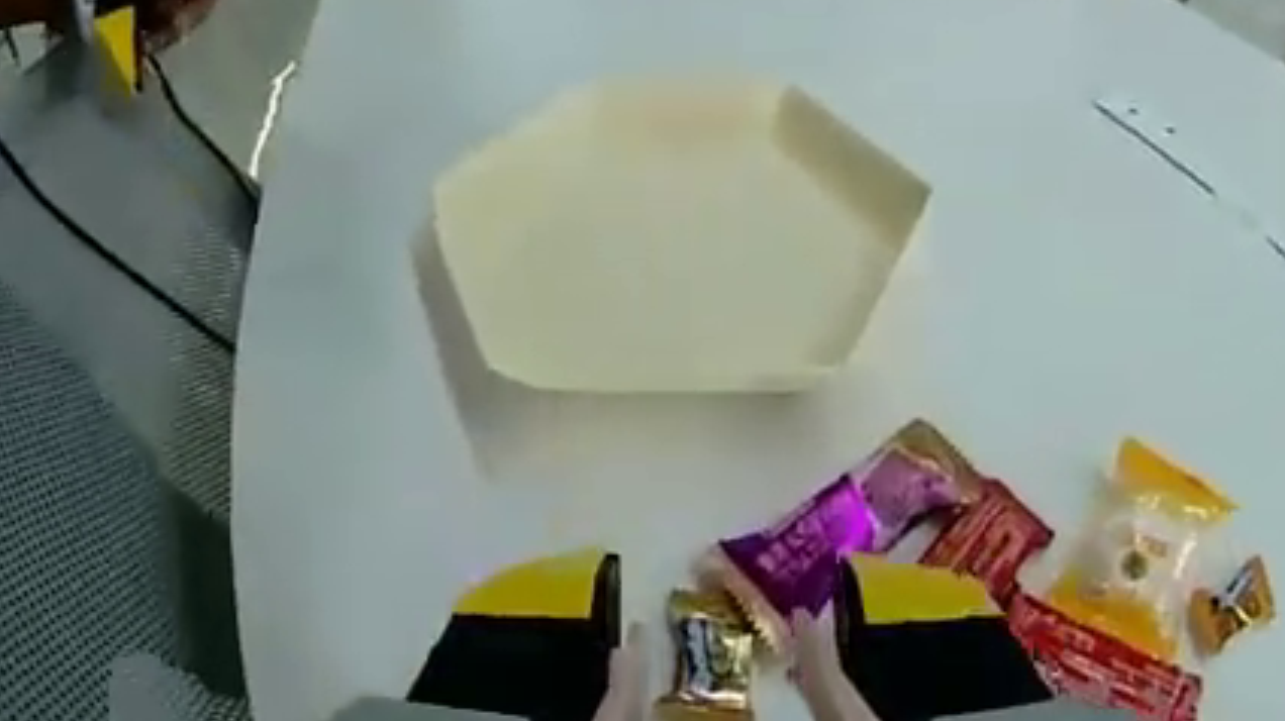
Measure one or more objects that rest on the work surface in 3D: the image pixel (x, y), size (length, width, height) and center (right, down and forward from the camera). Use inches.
yellow snack packet: [1125, 577], [2.5, 2.2, 0.9], [6.3, 2.8, 6.2] in
beige hexagonal tray: [628, 234], [7.9, 7.6, 1.0], [0.6, -2.6, 11.0] in

